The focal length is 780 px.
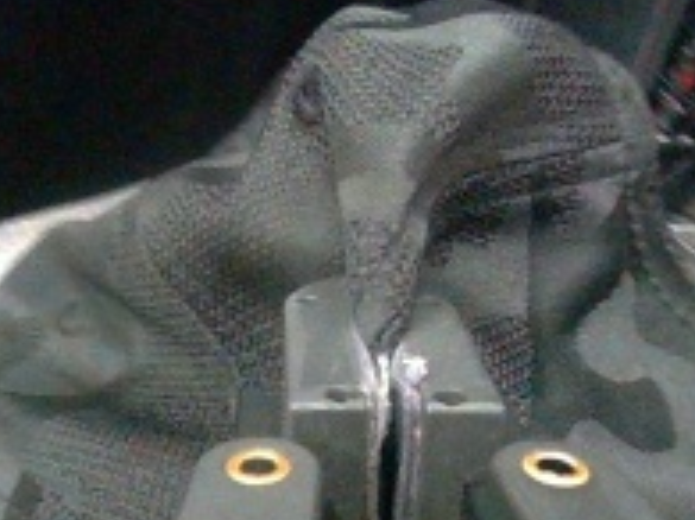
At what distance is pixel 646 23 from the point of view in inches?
59.27

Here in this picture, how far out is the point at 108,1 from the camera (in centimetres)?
110.1

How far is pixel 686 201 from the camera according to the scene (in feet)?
6.97

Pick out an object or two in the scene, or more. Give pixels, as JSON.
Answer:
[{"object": "crown", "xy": [457, 101]}]

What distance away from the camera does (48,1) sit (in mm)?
1043

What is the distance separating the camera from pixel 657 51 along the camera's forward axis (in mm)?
1530
